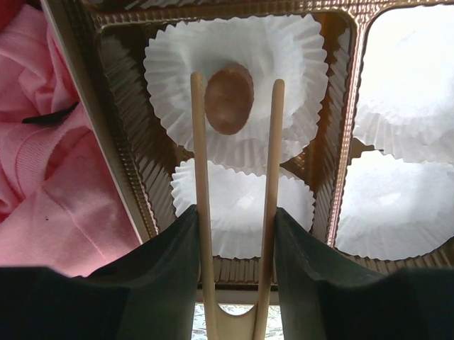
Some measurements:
To center on the white paper cup seen at <411, 202>, the arm must translate right.
The approach-axis offset between the TCP and the chocolate seen at <230, 91> is 3.5 cm.
The camera sees the white paper cup seen at <411, 202> at a depth of 19.8 cm.
